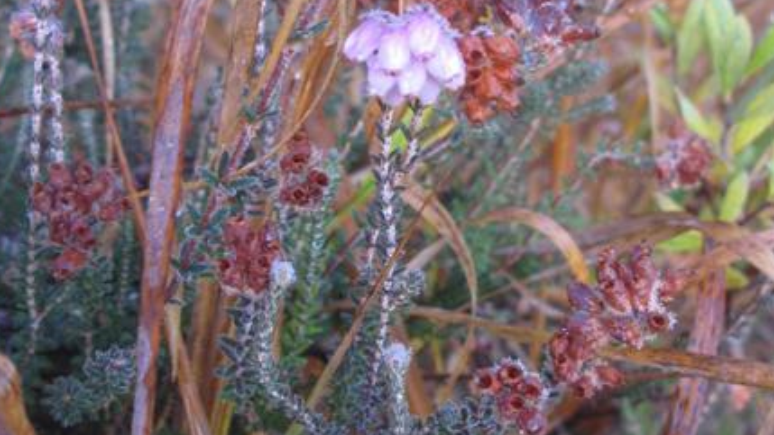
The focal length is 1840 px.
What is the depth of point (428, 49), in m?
0.289
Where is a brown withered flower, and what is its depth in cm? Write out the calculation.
Location: (76, 210)
Opposite edges: (64, 277), (85, 163)
Span in the image = √((85 − 64)² + (277 − 163)²) = 116 px
True span ≈ 2.0 cm
Distance = focal length × true span ÷ span in the image = 1840 × 2.0 ÷ 116 = 31.7 cm
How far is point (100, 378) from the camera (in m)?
0.323
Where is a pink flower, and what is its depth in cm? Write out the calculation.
Location: (406, 55)
Opposite edges: (349, 37), (464, 73)
Span in the image = √((464 − 349)² + (73 − 37)²) = 121 px
True span ≈ 1.9 cm
Distance = focal length × true span ÷ span in the image = 1840 × 1.9 ÷ 121 = 28.9 cm
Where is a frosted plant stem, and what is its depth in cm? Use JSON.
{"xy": [36, 148], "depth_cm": 33.3}
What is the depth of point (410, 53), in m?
0.290
